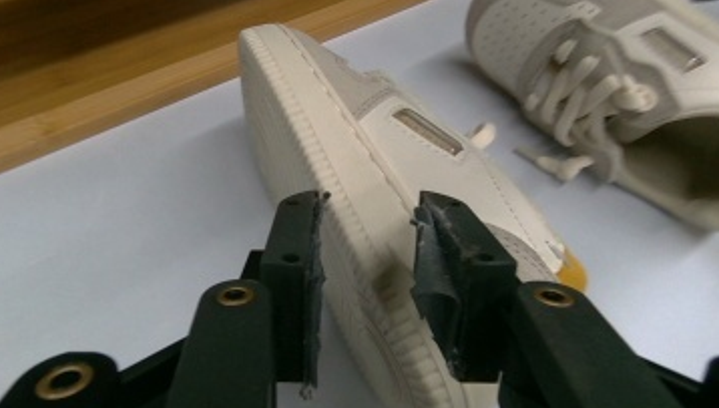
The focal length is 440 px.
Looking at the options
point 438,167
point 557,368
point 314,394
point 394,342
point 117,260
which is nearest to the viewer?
point 557,368

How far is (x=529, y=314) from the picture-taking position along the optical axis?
6.8 centimetres

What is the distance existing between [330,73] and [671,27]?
0.478ft

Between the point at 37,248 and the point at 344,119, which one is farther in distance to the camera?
the point at 37,248

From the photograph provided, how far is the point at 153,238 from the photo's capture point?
0.596ft

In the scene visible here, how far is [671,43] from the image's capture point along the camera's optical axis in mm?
184

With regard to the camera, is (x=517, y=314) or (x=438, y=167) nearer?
(x=517, y=314)

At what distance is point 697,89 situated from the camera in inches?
6.87

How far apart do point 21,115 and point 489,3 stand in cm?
24.7

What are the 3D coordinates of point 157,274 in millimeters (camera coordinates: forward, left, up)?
(172, 82, -29)

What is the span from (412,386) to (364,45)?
0.233 m

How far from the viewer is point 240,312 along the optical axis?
65 mm

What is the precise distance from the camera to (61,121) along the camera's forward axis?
0.683ft

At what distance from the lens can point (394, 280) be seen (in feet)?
0.332

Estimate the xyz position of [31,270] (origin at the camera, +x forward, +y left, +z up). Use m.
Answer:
(0.168, 0.133, -0.027)

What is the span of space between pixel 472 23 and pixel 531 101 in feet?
0.177

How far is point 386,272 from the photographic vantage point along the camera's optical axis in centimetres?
10.2

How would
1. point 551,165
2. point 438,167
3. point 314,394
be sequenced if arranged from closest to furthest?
point 438,167 → point 314,394 → point 551,165

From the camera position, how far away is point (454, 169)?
0.131 metres

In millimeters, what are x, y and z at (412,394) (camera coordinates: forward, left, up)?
(98, -12, -43)

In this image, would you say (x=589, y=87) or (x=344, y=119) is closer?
(x=344, y=119)

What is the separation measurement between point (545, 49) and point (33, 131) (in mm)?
248
